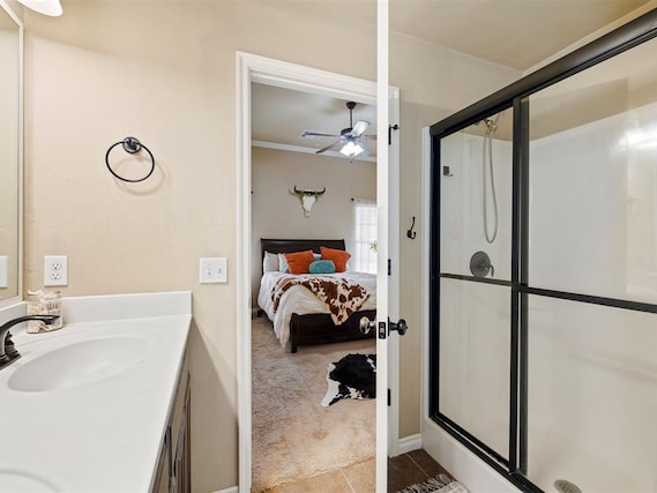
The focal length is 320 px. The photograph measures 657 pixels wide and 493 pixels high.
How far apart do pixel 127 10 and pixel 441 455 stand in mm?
2731

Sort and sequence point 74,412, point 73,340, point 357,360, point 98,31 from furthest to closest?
point 357,360
point 98,31
point 73,340
point 74,412

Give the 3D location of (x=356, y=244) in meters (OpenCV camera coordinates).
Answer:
(0.55, -0.05, 6.13)

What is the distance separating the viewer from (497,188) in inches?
73.1

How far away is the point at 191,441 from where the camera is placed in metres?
1.51

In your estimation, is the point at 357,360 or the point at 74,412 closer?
the point at 74,412

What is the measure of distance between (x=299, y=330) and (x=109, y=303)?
2386mm

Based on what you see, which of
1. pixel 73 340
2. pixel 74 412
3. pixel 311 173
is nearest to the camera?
pixel 74 412

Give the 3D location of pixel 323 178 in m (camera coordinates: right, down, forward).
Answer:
(-0.07, -1.26, 5.90)

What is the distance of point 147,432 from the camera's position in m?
0.57

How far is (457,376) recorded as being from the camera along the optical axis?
6.40 feet

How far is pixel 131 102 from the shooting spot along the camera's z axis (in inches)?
57.2

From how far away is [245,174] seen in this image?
1583 millimetres

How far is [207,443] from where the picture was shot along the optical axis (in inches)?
61.0

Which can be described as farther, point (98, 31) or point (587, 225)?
point (587, 225)

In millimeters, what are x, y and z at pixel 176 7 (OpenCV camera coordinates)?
(-700, -1104, 1504)

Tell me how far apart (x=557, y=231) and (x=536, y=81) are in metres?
0.87

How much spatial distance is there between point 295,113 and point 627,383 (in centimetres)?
381

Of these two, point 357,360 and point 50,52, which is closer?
point 50,52

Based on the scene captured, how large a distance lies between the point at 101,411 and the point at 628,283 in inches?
79.1

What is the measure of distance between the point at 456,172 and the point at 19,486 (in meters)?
2.11

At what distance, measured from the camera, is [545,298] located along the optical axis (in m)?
1.75

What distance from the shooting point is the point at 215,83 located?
156 centimetres
